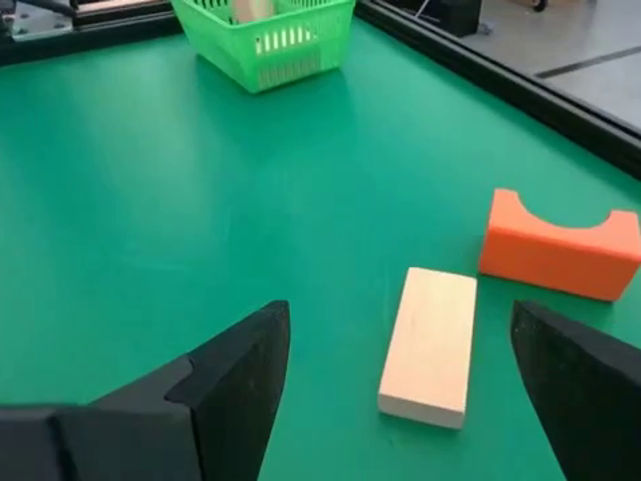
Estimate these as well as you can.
Question: Between pixel (629, 118) and pixel (246, 165), how far is it in centimetres? Format: JSON
Answer: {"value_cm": 208.3}

Question: Can you tell if pixel (246, 165) is more than 60 cm away from the camera? Format: JSON
Answer: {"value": false}

Question: Estimate the distance from the camera to pixel (342, 364). Give it in centimetres. Format: JSON
Answer: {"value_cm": 17.0}

Question: which one is more distant pixel (90, 365) or pixel (629, 118)
Format: JSON
Answer: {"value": "pixel (629, 118)"}

Question: What's the z-distance of pixel (553, 23) from the camera in centimetres? Format: JSON
Answer: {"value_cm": 254.0}

Question: What's the range from the camera to pixel (612, 262) in centimetres? Format: JSON
Answer: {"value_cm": 16.5}

Question: distance from camera to pixel (38, 118) in centimetres? Format: JSON
Answer: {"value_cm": 33.5}

